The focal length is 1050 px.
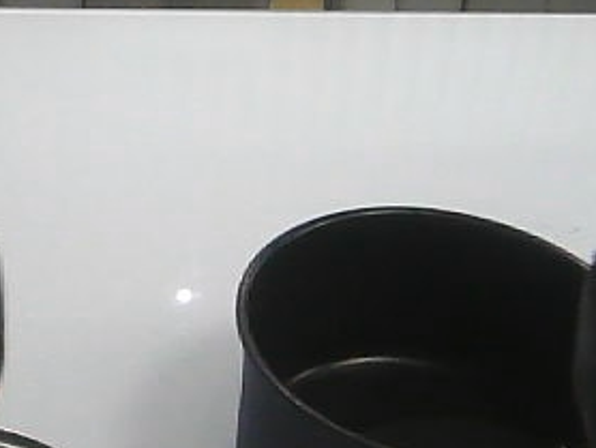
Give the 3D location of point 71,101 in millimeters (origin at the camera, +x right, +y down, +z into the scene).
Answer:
(-166, -89, 767)

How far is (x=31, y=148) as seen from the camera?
70.3cm

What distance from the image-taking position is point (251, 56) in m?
0.865

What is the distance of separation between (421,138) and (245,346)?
0.396m

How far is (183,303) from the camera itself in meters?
0.571

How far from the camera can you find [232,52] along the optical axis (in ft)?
2.856

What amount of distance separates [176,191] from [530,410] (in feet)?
0.884

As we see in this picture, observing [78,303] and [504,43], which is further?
[504,43]

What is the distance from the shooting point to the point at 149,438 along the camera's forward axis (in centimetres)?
48.6

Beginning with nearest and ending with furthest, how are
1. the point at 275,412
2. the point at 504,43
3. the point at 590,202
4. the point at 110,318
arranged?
the point at 275,412 < the point at 110,318 < the point at 590,202 < the point at 504,43

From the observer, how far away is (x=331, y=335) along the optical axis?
52.3 centimetres

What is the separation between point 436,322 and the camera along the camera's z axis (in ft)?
1.716

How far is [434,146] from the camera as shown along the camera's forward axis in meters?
0.757

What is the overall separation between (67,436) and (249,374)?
11.6 centimetres

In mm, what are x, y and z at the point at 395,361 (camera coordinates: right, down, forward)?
(48, 67, 538)

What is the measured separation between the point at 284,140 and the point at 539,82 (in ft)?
0.840

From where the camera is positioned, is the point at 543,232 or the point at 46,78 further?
the point at 46,78

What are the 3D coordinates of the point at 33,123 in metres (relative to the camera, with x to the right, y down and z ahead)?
(-0.185, -0.070, 0.732)

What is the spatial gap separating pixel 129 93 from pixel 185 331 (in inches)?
11.30

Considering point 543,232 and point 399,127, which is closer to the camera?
point 543,232

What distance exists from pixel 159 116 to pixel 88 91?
0.212 ft

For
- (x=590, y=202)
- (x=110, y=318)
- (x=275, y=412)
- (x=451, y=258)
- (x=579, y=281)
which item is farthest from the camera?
(x=590, y=202)

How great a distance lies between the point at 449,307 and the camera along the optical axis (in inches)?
20.27
